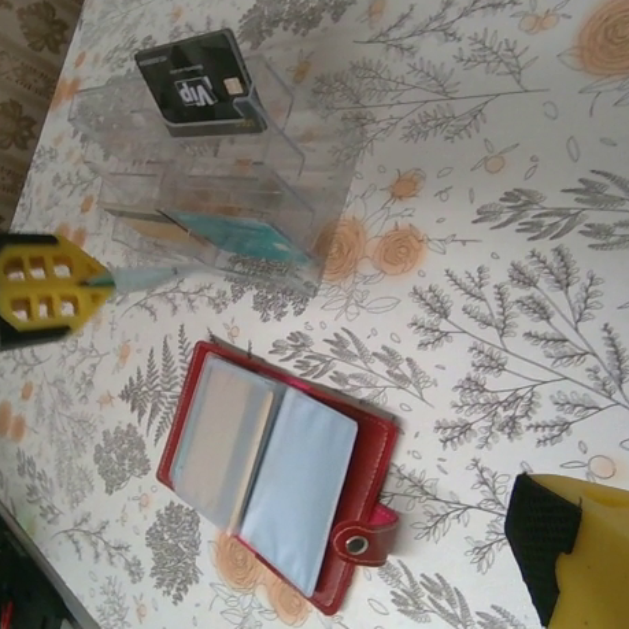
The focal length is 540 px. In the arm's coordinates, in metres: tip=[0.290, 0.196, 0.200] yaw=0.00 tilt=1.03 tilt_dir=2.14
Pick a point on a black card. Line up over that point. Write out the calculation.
Black card: pixel (199, 84)
Spot straight below the gripper: (544, 498)
Gap right in the picture ≈ -0.106 m
Gap up in the picture ≈ 0.220 m
Picture right, in the arm's axes = (cos(yaw), sin(yaw)) = (cos(0.00), sin(0.00)) = (1.000, 0.000)
Picture up, in the arm's axes = (-sin(yaw), cos(yaw)) = (0.000, 1.000)
Move = gap right × picture right + gap up × picture up = -0.106 × (1.000, 0.000) + 0.220 × (0.000, 1.000) = (-0.106, 0.220) m
Target = tip + move = (0.290, 0.196) + (-0.106, 0.220) = (0.184, 0.416) m
Length of the move = √((-0.106)² + 0.220²) = 0.244 m
Lined up already (within 0.02 m)? 0.244 ≥ 0.02, so no
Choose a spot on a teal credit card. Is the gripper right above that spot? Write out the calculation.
Teal credit card: pixel (133, 280)
Spot straight below the gripper: (544, 498)
Gap right in the picture ≈ -0.176 m
Gap up in the picture ≈ 0.127 m
Picture right, in the arm's axes = (cos(yaw), sin(yaw)) = (cos(0.00), sin(0.00)) = (1.000, 0.000)
Picture up, in the arm's axes = (-sin(yaw), cos(yaw)) = (0.000, 1.000)
Move = gap right × picture right + gap up × picture up = -0.176 × (1.000, 0.000) + 0.127 × (0.000, 1.000) = (-0.176, 0.127) m
Target = tip + move = (0.290, 0.196) + (-0.176, 0.127) = (0.114, 0.323) m
Length of the move = √((-0.176)² + 0.127²) = 0.217 m
Lined up (within 0.02 m)? 0.217 ≥ 0.02, so no
